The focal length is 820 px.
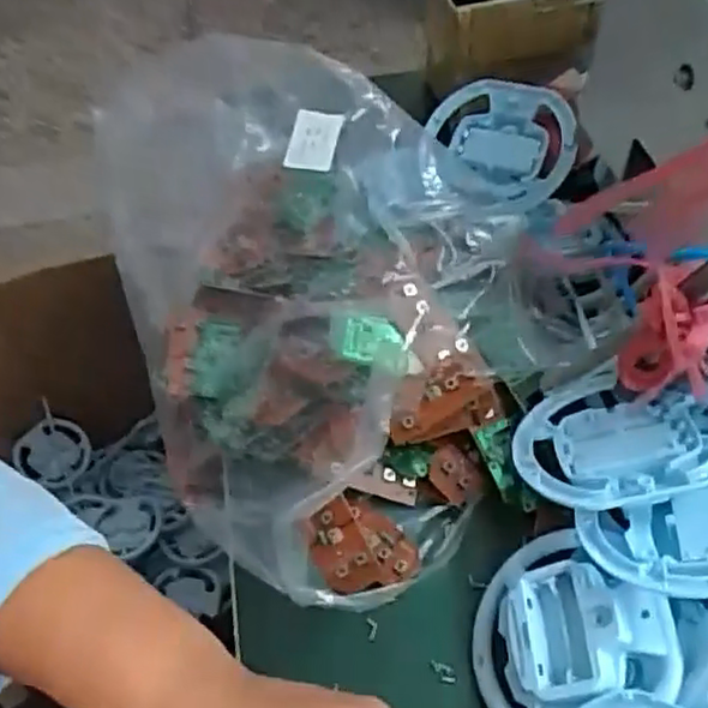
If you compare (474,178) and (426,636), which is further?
(474,178)

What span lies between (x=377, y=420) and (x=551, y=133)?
261mm

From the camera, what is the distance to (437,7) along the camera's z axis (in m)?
0.602

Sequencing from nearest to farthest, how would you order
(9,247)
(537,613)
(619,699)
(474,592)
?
(619,699) → (537,613) → (474,592) → (9,247)

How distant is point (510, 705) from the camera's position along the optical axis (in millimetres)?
372

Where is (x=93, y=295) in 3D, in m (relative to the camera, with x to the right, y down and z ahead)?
(-0.304, -0.067, 0.963)

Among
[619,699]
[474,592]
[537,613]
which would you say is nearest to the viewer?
[619,699]

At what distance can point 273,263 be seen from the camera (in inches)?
20.66

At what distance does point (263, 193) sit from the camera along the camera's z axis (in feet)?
1.790

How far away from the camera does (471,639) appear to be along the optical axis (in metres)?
0.405

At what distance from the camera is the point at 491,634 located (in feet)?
1.304

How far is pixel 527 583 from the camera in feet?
1.260

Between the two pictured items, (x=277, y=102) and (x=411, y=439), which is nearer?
(x=411, y=439)

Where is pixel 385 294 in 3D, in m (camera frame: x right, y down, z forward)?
(0.017, -0.032, 0.450)

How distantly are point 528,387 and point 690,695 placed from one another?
174mm

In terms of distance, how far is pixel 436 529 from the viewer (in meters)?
0.445

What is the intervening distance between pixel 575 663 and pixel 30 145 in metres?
1.735

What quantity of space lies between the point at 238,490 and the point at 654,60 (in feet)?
1.089

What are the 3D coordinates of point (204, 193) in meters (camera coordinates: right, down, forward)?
(-0.095, -0.101, 0.532)

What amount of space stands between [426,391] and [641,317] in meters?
0.197

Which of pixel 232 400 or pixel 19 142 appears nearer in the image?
pixel 232 400

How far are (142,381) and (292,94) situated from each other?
21.78 inches

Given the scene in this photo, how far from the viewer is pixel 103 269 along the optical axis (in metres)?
0.942
